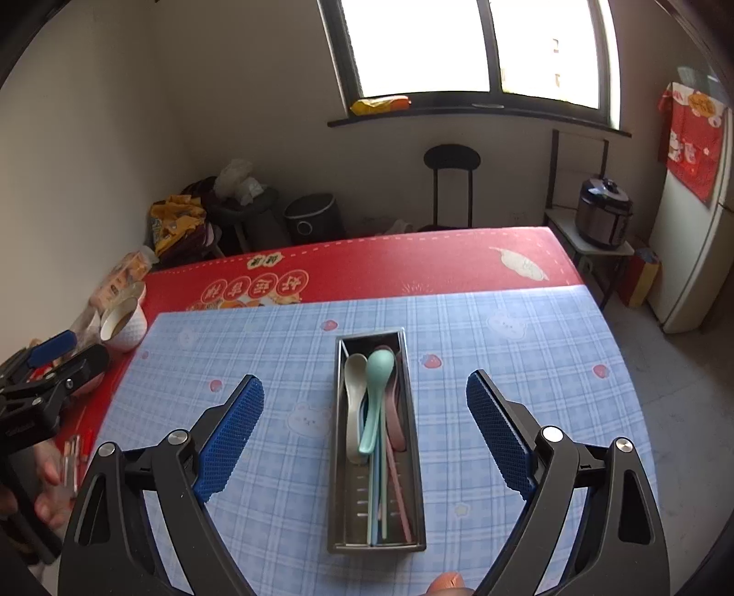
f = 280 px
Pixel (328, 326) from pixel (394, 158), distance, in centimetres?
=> 96.9 cm.
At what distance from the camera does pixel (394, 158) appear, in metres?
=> 1.130 m.
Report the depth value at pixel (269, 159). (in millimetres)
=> 1166 mm.
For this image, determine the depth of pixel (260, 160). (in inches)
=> 46.0 in.
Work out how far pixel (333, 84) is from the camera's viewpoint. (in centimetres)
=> 91.8 cm.
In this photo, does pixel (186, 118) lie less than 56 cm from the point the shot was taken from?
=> No.
